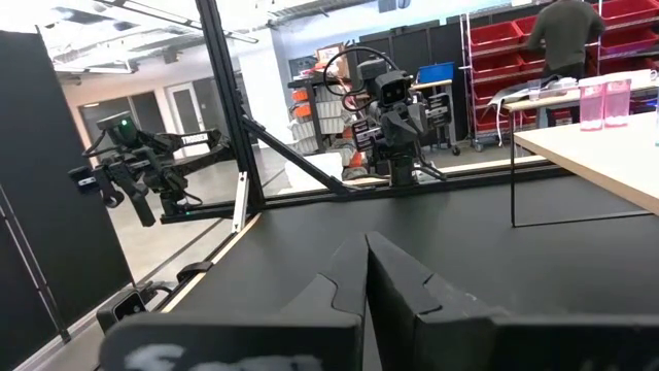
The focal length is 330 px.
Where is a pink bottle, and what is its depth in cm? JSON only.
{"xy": [619, 87], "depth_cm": 38.7}
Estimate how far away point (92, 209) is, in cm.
227.6
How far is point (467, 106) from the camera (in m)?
4.26
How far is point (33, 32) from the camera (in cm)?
203.4
